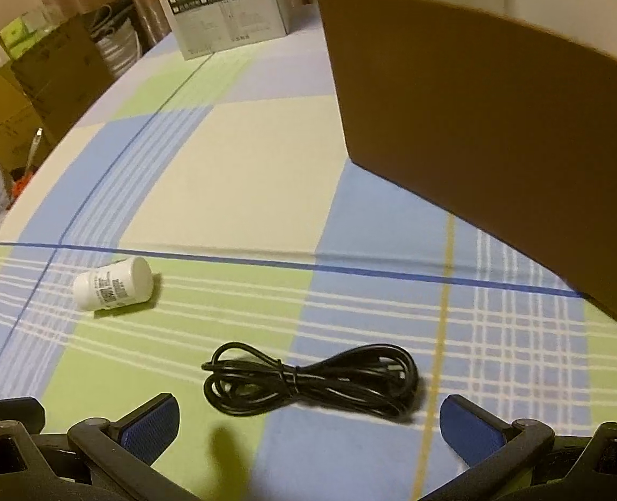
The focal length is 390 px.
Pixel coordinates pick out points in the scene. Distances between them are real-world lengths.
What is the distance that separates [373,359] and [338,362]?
14mm

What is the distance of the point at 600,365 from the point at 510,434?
107 millimetres

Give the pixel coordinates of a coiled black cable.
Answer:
(311,380)

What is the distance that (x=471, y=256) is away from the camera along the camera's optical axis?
19.7 centimetres

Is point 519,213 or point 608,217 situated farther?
point 519,213

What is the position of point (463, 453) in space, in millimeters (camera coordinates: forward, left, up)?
(104, -47, -60)

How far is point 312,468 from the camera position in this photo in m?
0.148

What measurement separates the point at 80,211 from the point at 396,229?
0.847ft

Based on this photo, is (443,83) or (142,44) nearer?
(443,83)

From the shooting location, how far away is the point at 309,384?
157mm

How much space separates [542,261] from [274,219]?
154mm

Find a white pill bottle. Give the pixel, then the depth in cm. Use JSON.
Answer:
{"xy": [113, 284], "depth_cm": 21.0}

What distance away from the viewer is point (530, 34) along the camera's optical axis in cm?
11.0

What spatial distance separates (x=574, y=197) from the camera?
0.141 metres

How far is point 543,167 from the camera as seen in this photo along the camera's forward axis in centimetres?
14.5

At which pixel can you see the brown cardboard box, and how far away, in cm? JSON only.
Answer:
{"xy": [525, 108], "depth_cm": 13.4}

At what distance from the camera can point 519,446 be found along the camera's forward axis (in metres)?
0.072

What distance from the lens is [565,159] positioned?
0.437 ft

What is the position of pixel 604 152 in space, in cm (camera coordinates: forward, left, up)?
(11.6, -10.8, 4.0)

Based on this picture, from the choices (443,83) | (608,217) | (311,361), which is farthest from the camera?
(311,361)
